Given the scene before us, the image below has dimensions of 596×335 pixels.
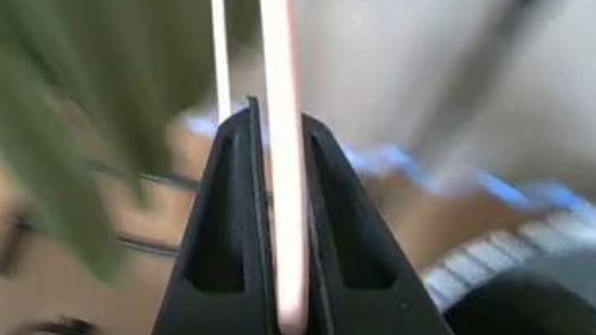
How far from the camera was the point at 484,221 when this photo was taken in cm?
122.7

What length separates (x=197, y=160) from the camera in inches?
46.14

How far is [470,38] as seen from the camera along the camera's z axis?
857 millimetres

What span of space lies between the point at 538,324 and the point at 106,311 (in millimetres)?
840

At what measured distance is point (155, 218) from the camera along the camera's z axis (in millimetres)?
1131

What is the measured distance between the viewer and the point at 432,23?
831mm

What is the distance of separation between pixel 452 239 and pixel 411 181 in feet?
0.50

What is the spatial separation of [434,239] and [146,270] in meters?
0.62

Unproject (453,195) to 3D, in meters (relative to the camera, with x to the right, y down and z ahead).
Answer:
(0.344, 0.063, 1.236)

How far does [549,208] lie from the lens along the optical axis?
126.1 cm

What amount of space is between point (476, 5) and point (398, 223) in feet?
1.79

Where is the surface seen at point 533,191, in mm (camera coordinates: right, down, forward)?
(526, 52, 1264)

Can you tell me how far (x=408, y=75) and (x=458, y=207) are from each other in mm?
392

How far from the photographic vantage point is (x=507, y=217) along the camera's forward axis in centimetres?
124.0

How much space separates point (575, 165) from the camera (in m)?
1.15

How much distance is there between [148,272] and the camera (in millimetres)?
1095

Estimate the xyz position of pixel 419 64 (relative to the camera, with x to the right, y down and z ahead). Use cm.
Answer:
(20.8, -17.9, 93.8)
